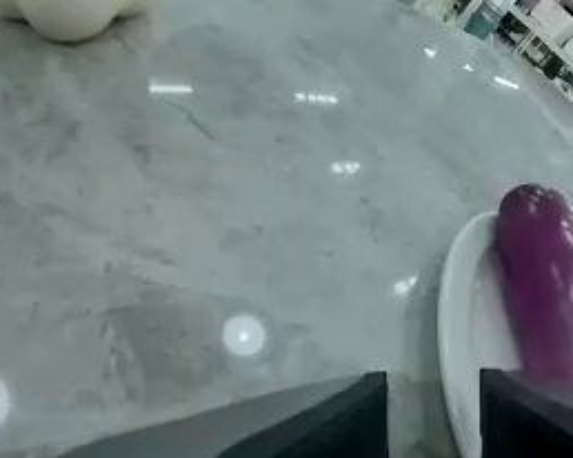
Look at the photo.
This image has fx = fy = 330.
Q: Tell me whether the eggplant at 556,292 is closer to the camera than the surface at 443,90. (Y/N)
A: Y
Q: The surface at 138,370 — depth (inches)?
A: Depth: 4.2 in.
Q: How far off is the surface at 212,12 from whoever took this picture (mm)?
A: Approximately 236 mm.
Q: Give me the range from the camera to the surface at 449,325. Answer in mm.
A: Maybe 125 mm.
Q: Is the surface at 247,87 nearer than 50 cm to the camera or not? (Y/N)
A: Y
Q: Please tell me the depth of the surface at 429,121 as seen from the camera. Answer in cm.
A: Looks like 24.4 cm.
